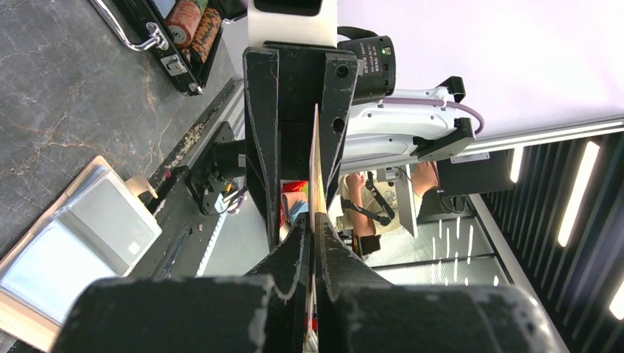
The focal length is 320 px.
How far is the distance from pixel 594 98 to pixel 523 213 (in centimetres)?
344.5

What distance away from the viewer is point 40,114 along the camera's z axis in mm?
266

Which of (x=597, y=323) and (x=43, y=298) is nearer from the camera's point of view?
(x=43, y=298)

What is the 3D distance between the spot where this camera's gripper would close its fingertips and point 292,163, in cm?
9.8

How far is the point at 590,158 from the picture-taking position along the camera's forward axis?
2682 mm

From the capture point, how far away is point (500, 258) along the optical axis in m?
4.099

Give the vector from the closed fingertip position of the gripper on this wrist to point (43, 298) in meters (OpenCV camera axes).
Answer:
(-0.203, 0.072, 0.087)

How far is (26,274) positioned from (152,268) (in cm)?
14.2

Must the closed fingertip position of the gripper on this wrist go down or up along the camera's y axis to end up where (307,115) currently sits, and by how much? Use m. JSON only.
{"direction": "up", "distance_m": 0.062}

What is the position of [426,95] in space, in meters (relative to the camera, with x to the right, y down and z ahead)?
(0.143, -0.108, 0.417)

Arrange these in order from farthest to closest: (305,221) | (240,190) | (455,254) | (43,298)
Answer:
(455,254)
(240,190)
(43,298)
(305,221)

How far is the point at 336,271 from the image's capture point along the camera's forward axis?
80 mm

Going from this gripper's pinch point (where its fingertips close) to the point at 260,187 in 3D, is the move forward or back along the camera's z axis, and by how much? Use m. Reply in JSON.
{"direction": "forward", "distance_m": 0.075}

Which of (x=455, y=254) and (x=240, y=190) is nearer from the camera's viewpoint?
(x=240, y=190)

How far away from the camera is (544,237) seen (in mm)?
3398

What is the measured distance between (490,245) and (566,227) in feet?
4.652

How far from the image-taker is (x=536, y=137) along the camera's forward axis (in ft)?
2.694

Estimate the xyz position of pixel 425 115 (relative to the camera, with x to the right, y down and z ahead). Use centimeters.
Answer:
(13.9, -8.0, 40.8)

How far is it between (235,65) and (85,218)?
542mm

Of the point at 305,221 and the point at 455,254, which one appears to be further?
the point at 455,254

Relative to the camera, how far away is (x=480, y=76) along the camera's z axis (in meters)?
0.747

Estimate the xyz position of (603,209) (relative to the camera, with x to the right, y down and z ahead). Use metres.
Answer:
(2.443, 0.273, 2.693)

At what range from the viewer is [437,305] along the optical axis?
0.104 ft

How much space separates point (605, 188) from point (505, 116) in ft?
8.660

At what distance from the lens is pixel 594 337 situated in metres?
3.022

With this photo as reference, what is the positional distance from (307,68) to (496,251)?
4.753 metres

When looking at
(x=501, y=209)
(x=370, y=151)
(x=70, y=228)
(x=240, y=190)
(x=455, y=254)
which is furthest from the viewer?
(x=455, y=254)
